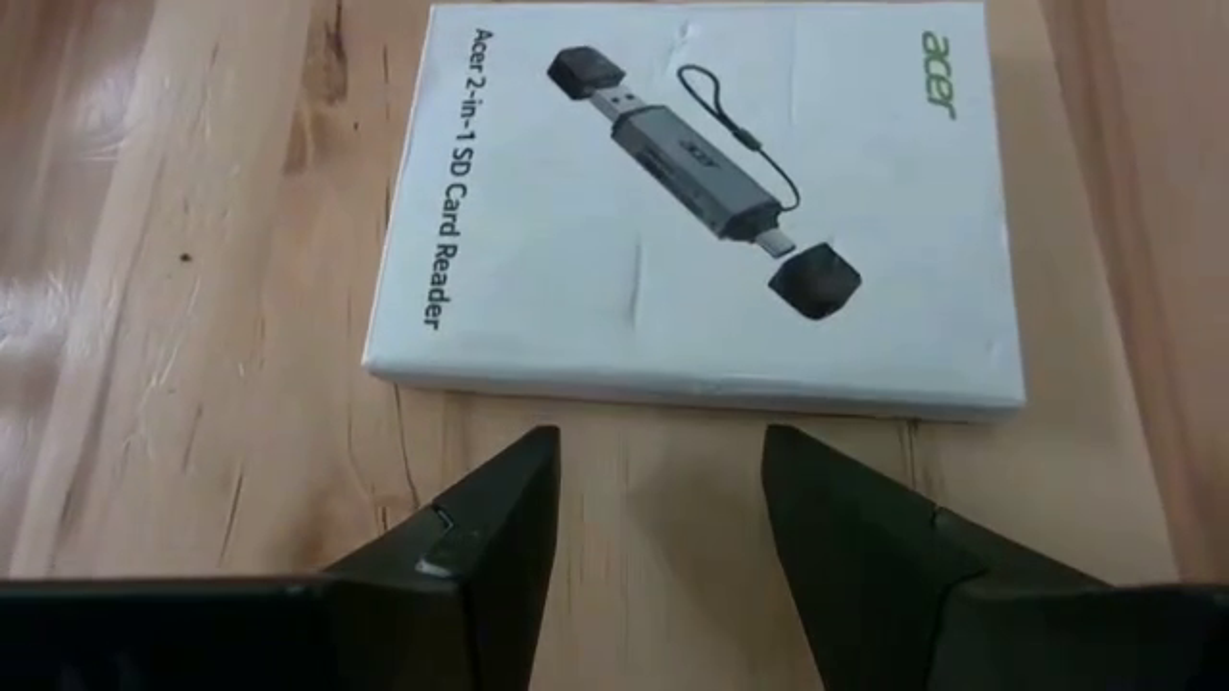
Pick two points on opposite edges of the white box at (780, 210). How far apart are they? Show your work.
True size ~ 10.7 cm
Opposite edges: (392, 210), (1003, 210)
Size in pixels = 1003 - 392 = 611 px
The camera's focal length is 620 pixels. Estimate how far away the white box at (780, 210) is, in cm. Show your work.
Distance from the camera = focal length * true size / size in pixels = 620 * 10.7 / 611 = 10.9 cm
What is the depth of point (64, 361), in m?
0.134
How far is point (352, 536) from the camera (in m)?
0.118
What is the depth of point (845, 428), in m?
0.115
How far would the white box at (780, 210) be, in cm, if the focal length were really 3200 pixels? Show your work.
Distance from the camera = focal length * true size / size in pixels = 3200 * 10.7 / 611 = 56.0 cm
